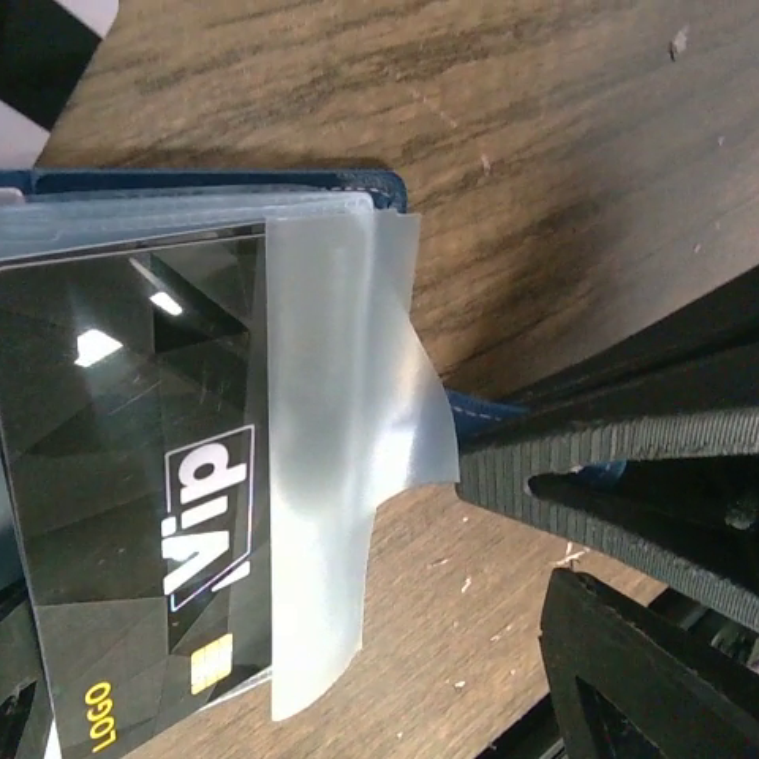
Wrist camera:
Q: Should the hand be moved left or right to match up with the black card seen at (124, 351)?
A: left
